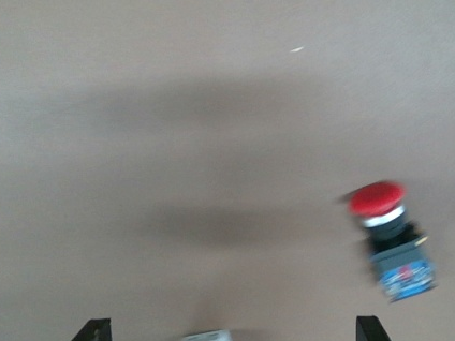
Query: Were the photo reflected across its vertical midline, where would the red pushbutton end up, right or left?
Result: left
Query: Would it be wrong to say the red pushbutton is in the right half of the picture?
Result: no
